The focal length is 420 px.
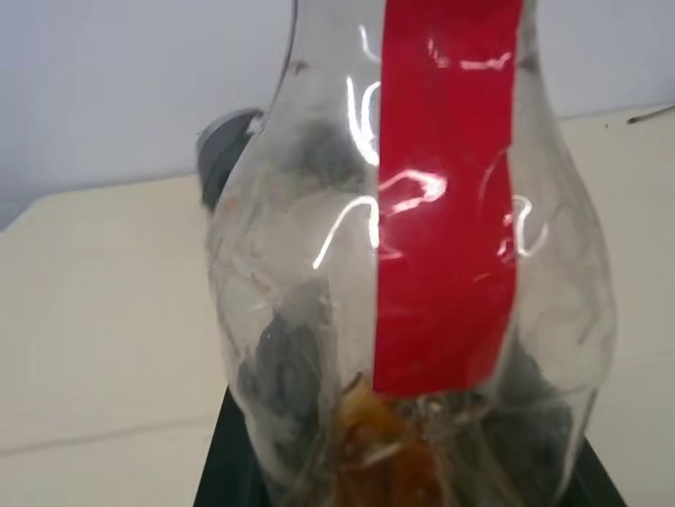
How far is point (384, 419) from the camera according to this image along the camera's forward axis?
53 mm

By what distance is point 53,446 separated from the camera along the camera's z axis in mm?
211

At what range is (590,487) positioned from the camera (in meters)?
0.06

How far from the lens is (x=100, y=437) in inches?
8.38
